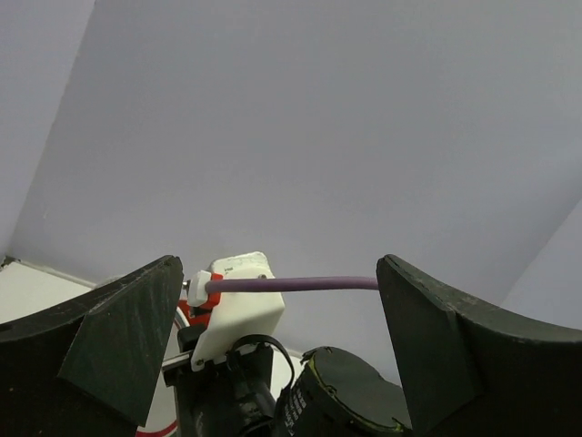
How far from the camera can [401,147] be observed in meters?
0.768

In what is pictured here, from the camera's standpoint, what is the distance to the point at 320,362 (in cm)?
18.9

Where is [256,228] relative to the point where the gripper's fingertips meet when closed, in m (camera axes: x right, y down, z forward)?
(-0.075, -0.006, 0.636)

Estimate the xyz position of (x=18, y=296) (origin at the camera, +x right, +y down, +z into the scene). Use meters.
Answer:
(-0.484, 0.128, 0.620)

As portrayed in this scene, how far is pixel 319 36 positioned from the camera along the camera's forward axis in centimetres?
65.1

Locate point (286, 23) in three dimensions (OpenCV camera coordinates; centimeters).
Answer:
(-1.2, -35.8, 63.3)

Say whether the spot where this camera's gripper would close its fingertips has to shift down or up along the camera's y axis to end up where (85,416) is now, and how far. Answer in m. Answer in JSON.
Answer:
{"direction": "down", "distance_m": 0.029}

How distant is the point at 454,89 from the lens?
73.6cm

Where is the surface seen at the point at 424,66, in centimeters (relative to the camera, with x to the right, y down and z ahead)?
(26.1, -31.4, 70.6)

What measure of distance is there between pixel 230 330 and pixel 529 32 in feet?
2.795

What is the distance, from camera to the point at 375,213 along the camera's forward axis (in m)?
0.821

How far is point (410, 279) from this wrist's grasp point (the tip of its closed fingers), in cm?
5.7

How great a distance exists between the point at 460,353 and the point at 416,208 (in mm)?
800

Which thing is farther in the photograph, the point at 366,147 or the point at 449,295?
the point at 366,147

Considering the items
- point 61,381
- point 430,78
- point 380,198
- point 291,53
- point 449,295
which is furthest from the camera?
point 380,198

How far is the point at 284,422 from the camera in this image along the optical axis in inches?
7.22

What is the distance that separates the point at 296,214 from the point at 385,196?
0.206 metres

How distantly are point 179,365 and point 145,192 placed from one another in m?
0.555

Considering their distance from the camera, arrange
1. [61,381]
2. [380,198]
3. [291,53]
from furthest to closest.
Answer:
1. [380,198]
2. [291,53]
3. [61,381]

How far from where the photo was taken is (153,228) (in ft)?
2.444

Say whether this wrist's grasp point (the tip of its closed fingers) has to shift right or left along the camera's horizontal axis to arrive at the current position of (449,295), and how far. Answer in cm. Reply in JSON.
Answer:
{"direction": "right", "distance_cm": 4.8}

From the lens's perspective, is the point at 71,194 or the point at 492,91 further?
the point at 492,91

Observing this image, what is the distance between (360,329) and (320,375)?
0.814m

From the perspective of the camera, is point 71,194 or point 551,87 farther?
point 551,87

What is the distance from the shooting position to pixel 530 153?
0.831m

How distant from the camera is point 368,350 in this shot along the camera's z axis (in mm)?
987

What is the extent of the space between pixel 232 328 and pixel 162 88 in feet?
1.863
